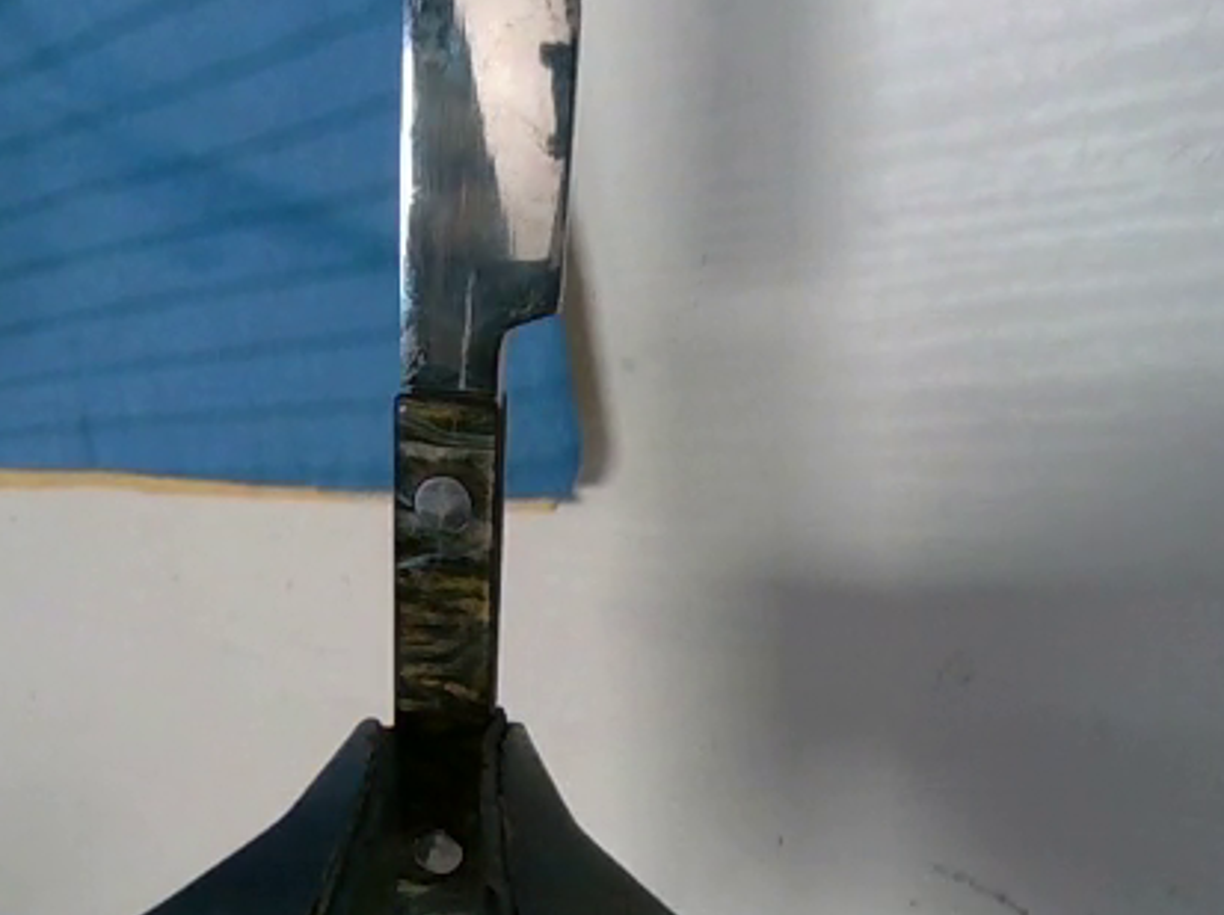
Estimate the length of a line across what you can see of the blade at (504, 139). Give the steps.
True size ≈ 1.6 cm
Opposite edges: (403, 138), (569, 141)
Size in the image = √((569 − 403)² + (141 − 138)²) = 166 px
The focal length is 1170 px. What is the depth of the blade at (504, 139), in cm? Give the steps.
Distance = focal length × true size / size in the image = 1170 × 1.6 / 166 = 11.3 cm
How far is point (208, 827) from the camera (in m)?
0.33
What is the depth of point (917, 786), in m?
0.18
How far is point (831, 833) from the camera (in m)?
0.20
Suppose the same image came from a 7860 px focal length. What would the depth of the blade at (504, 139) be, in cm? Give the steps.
Distance = focal length × true size / size in the image = 7860 × 1.6 / 166 = 75.8 cm
